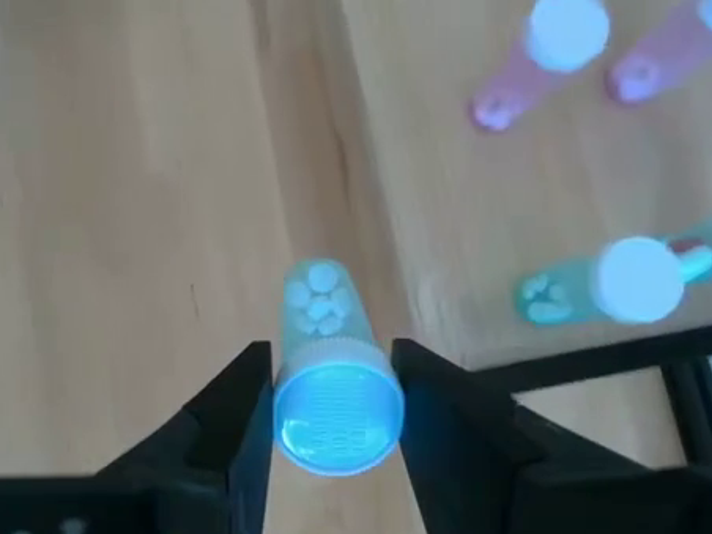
Prompt: What's the pale green vial's width (centimeters)? Answer in a sentence.
Response: The breadth of the pale green vial is about 2.0 cm.

Prompt: Depth reading at the pale green vial (centimeters)? Answer in a sentence.
Response: The scene depth at the pale green vial is 9.3 cm.

